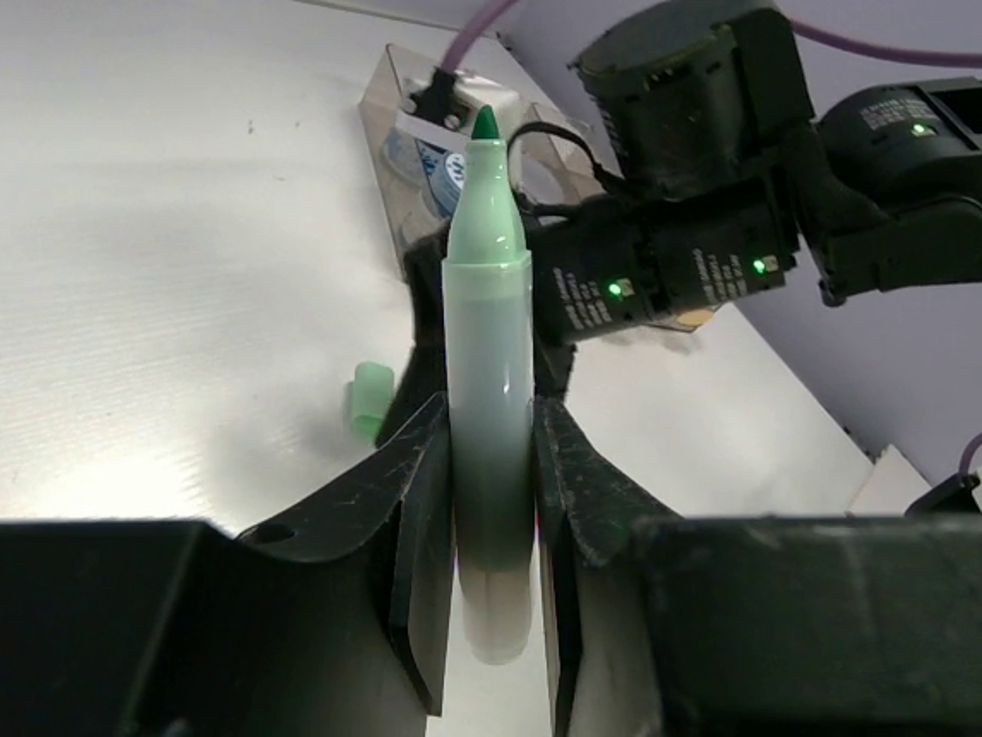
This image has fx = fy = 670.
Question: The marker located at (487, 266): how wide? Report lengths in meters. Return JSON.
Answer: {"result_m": 0.015}

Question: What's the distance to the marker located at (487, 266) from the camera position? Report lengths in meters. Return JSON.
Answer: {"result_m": 0.109}

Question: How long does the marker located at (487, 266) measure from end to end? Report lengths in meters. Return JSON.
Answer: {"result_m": 0.098}

